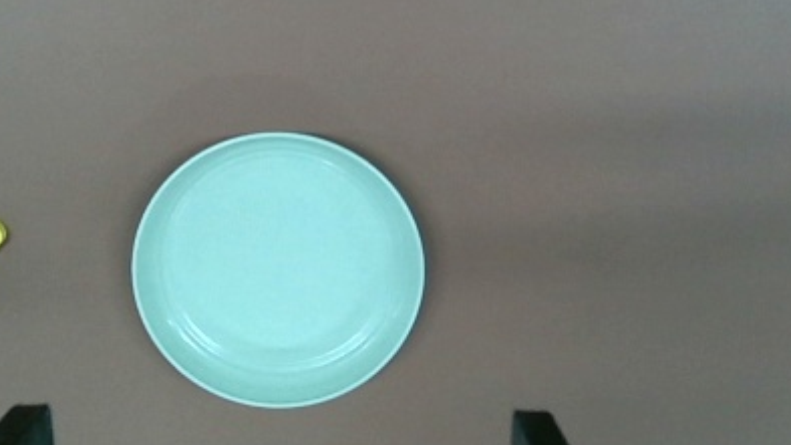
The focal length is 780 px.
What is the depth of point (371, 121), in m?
0.534
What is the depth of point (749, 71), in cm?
53.1
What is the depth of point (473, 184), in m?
0.544
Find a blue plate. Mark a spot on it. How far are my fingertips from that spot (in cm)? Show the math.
Where the fingertips would meet: pixel (289, 427), depth ~ 16.4 cm
Blue plate: pixel (280, 260), depth ~ 54.9 cm
Forward = object depth - fingertip depth = 54.9 - 16.4 = 38.5 cm
Right of the fingertips ~ -3.2 cm
Down from the fingertips ~ 2.2 cm
Straight-line distance = sqrt(forward**2 + right**2 + down**2) = sqrt(38.5**2 + (-3.2)**2 + 2.2**2) = 38.7 cm
